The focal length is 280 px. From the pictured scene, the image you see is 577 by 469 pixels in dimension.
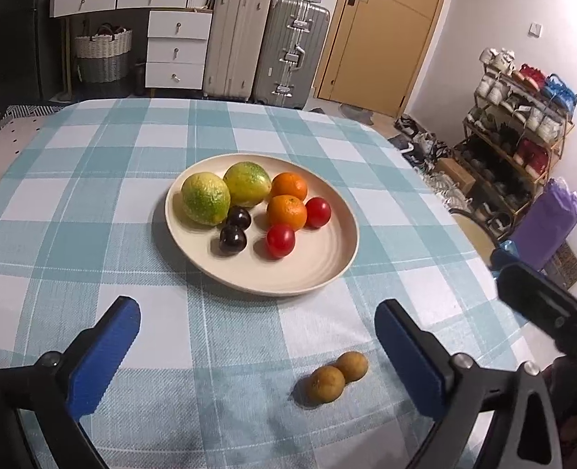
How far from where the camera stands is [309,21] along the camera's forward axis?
3.959 ft

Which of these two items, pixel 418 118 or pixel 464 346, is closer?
pixel 464 346

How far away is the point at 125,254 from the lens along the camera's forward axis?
0.225 m

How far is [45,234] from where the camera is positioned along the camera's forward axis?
204mm

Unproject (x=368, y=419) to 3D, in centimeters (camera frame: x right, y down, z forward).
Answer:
(6.7, 14.6, 18.2)

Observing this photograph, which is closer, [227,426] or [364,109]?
[227,426]

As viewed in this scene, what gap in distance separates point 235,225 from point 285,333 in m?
0.111

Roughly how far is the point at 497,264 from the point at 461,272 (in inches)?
6.86

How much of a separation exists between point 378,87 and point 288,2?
1.227 meters

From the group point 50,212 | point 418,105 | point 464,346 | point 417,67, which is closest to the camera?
point 50,212

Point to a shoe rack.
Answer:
(513,132)

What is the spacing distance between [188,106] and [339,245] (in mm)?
378

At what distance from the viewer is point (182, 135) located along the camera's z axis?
1.265ft

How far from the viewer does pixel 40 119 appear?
39.81 inches

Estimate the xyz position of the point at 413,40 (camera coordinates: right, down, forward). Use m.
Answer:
(1.103, -1.574, 1.778)

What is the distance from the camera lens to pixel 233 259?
0.833 ft

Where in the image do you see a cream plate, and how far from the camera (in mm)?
(310, 272), 268 mm

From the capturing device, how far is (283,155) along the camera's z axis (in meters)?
0.414

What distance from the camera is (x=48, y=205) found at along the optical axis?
0.743ft
